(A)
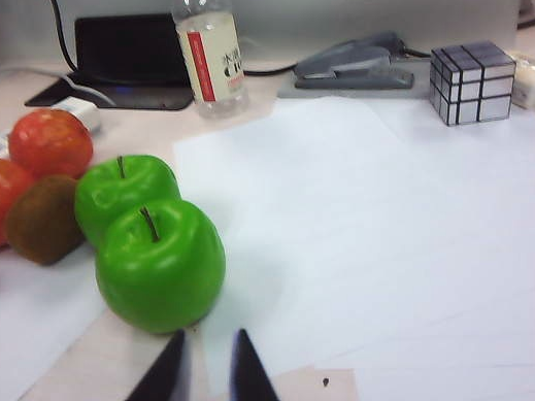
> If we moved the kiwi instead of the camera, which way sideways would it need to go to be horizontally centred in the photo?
Right.
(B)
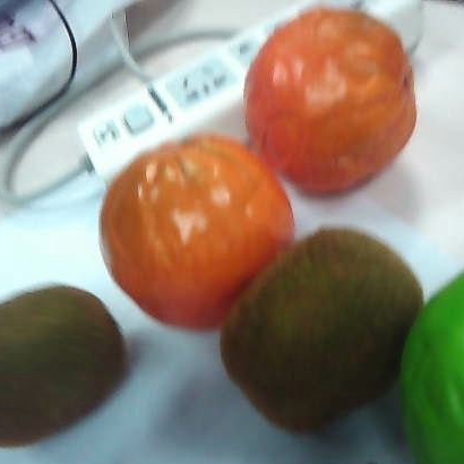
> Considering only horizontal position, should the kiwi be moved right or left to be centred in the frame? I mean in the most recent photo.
Left.
